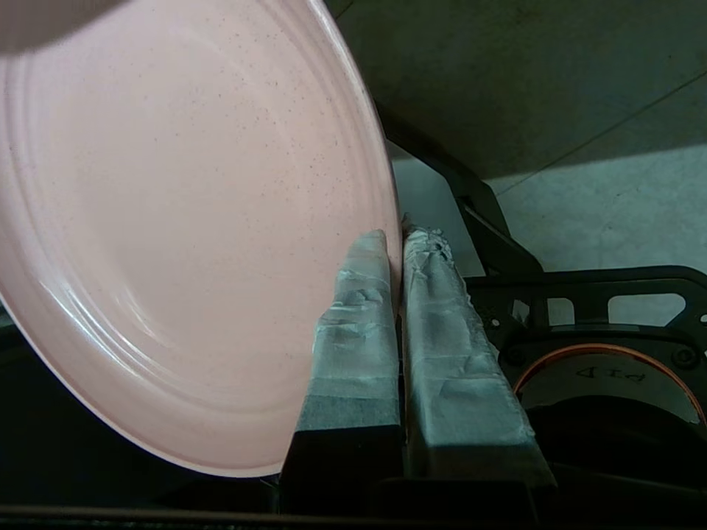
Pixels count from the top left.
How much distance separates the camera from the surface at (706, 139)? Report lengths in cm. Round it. 57
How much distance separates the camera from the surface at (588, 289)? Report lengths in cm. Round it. 26
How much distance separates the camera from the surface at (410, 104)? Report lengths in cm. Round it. 70
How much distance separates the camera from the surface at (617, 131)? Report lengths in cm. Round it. 61
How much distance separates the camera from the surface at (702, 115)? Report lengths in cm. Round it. 57
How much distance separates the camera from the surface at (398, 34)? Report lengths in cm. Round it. 66
